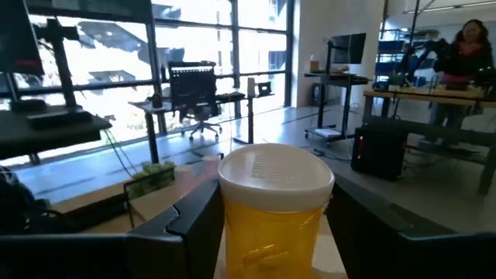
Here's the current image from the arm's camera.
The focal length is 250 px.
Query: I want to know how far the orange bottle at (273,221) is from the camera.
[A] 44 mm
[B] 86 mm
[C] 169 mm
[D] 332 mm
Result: B
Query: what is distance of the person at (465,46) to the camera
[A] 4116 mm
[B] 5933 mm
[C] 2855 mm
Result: C
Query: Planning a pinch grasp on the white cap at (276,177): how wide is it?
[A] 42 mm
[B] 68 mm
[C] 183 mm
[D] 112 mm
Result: A
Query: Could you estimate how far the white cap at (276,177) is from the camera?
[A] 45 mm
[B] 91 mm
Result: B
